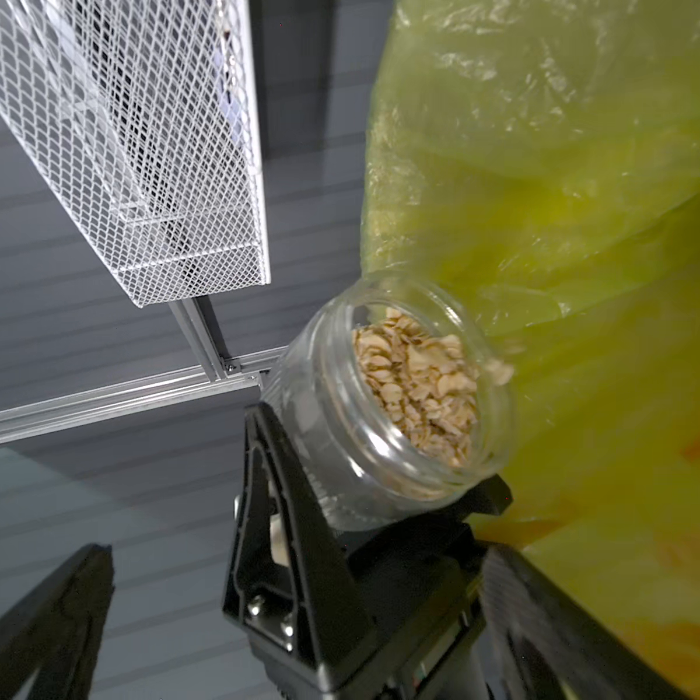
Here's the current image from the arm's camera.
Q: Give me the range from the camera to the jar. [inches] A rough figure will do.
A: 5
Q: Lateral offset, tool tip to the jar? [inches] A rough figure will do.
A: right by 1
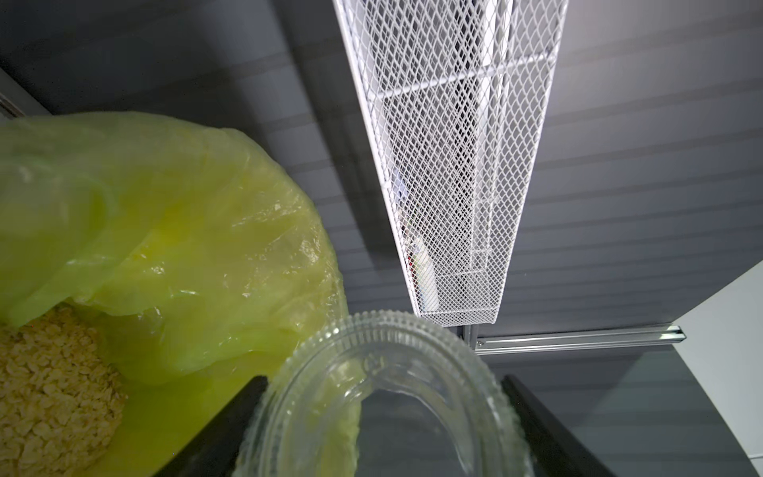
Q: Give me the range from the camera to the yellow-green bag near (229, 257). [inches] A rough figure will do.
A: 8
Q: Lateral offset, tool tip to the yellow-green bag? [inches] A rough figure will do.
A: left by 4
